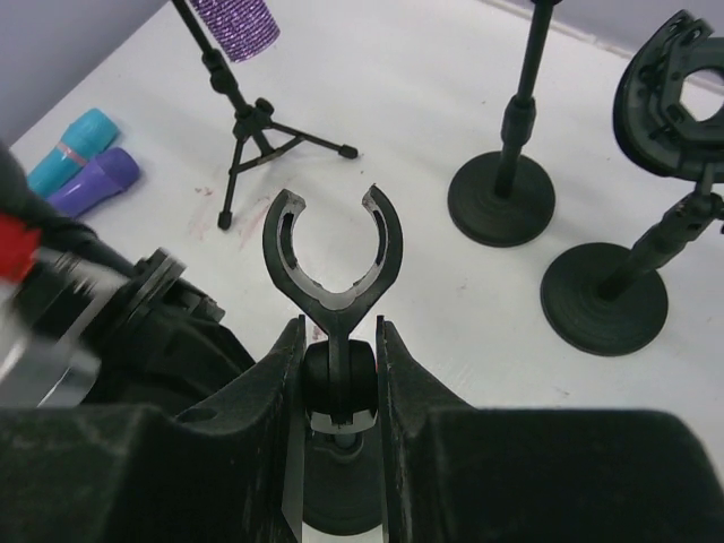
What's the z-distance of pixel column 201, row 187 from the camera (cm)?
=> Roughly 54.4 cm
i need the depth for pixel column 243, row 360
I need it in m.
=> Roughly 0.253 m
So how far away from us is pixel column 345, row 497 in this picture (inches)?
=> Roughly 14.6 in
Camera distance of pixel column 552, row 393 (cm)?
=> Roughly 40.1 cm
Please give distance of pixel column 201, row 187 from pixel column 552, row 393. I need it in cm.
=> Roughly 45.2 cm
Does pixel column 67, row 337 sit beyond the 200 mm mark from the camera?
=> No
